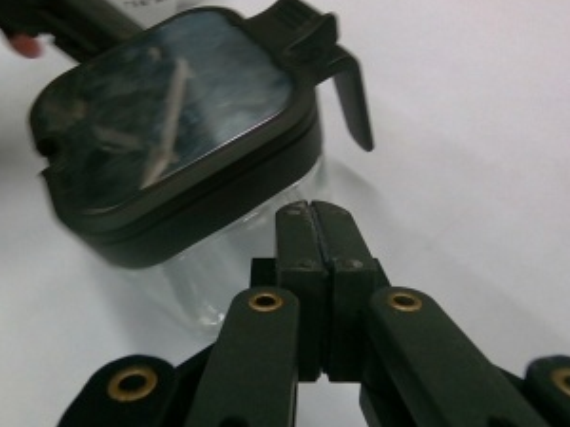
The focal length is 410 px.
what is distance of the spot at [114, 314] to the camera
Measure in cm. I'd estimate 17.5 cm.
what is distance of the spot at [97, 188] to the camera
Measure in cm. I'd estimate 10.0 cm.
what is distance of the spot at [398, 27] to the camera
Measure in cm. I'd estimate 25.3 cm.
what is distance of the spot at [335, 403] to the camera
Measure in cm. I'd estimate 14.0 cm.
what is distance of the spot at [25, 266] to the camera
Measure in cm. I'd estimate 19.9 cm.
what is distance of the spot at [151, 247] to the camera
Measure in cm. I'd estimate 10.4 cm.
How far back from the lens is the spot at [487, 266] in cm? About 15.7 cm from the camera.
